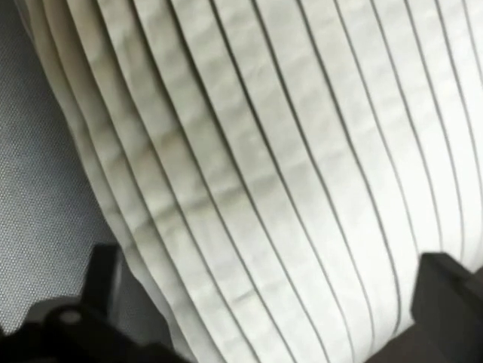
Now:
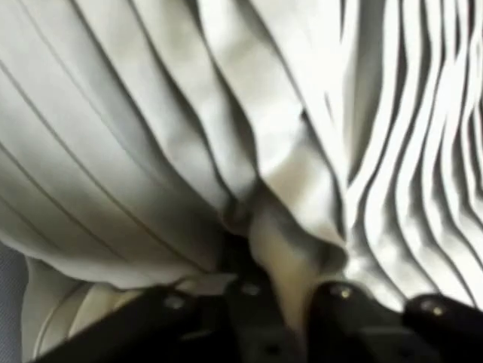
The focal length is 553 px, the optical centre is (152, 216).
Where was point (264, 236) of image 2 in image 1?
moved
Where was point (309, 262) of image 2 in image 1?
moved
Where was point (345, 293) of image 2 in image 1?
on the gripper
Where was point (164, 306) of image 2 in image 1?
on the gripper
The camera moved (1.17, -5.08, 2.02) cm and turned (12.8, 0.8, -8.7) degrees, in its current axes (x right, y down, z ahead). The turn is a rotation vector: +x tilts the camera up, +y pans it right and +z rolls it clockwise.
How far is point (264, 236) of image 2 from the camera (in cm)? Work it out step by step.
Same point in image 1: it moved, so can't triangulate
Estimated depth ≈ 14.4 cm
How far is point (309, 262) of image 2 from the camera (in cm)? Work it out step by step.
Same point in image 1: it moved, so can't triangulate
Estimated depth ≈ 14.1 cm
